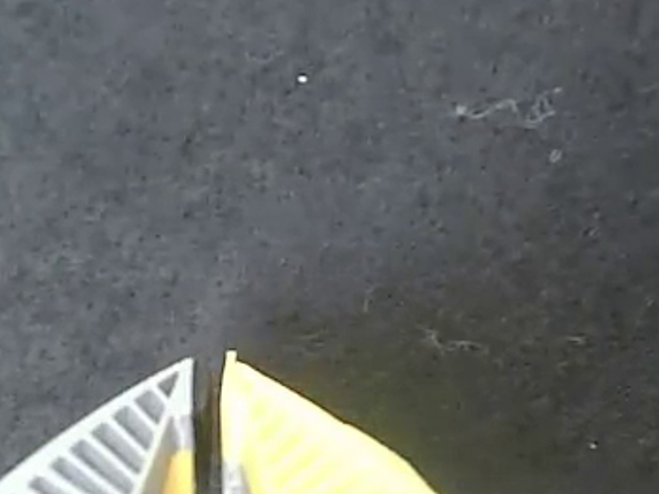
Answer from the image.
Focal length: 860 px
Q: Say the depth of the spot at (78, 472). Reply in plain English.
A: Along the camera's viewing axis, the spot at (78, 472) is 99 millimeters out.
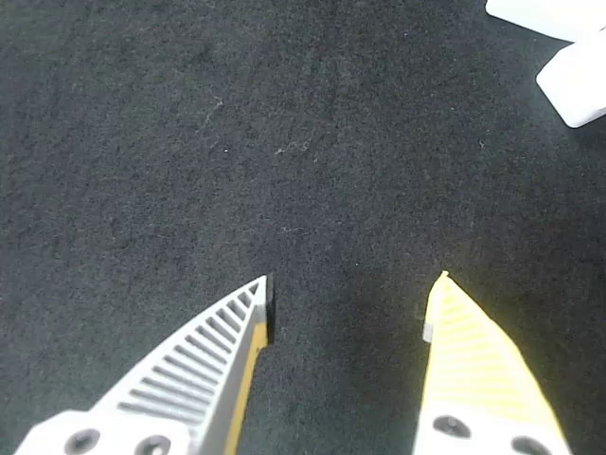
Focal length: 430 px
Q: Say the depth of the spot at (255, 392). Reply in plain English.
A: Along the camera's viewing axis, the spot at (255, 392) is 165 millimeters out.
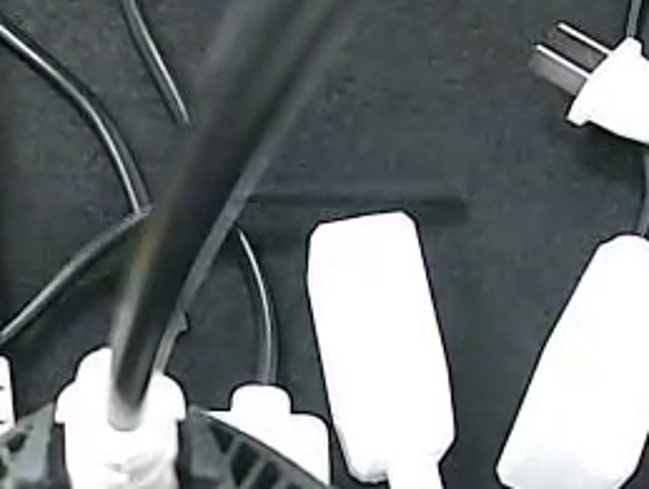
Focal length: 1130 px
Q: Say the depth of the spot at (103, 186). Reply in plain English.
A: Along the camera's viewing axis, the spot at (103, 186) is 264 millimeters out.
